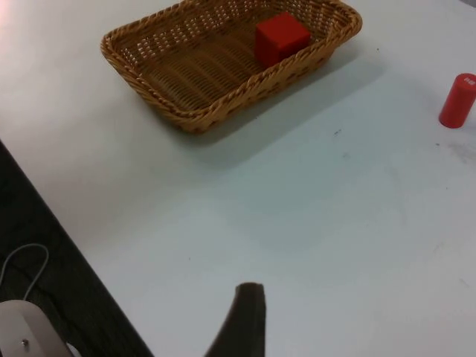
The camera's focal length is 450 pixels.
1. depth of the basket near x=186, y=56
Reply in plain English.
From where the picture was taken, the basket near x=186, y=56 is about 61.1 cm away.
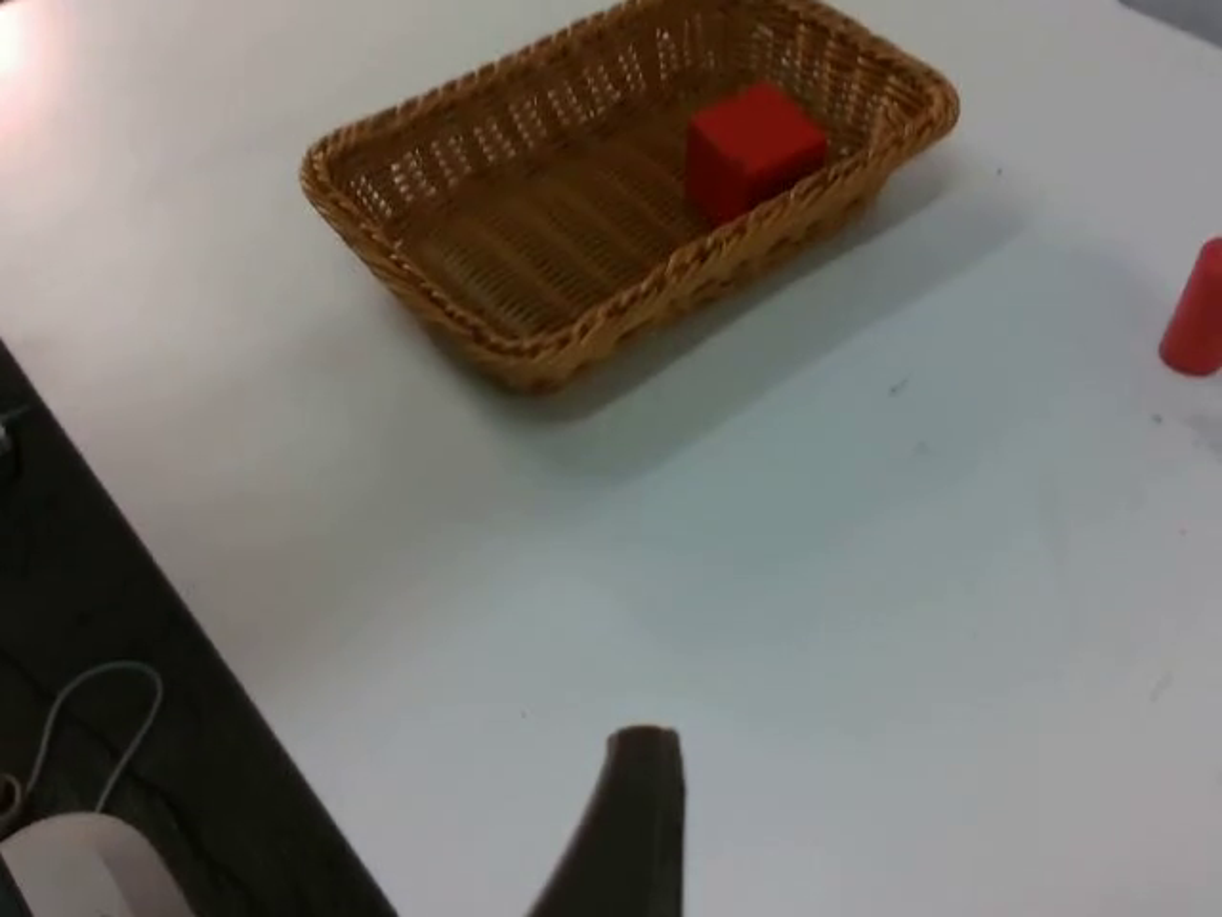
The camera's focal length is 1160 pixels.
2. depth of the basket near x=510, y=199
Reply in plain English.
From where the picture was taken, the basket near x=510, y=199 is about 61.8 cm away.
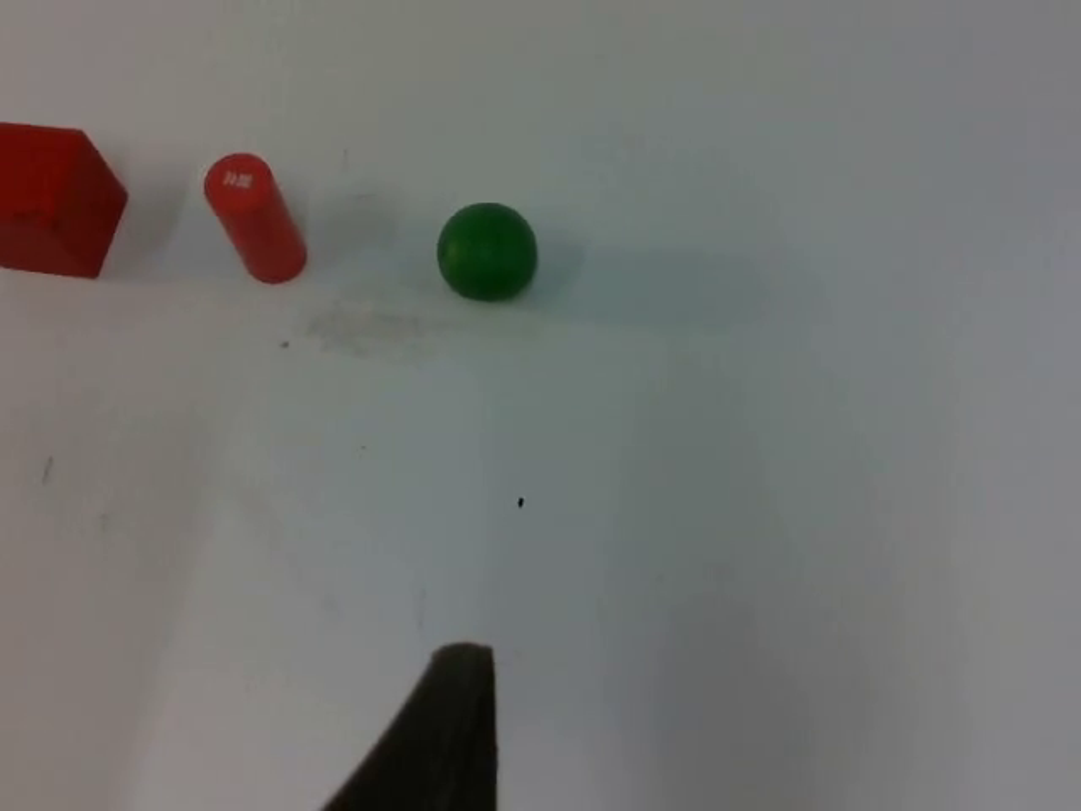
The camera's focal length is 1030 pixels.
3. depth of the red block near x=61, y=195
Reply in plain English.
From where the picture was taken, the red block near x=61, y=195 is about 44.1 cm away.
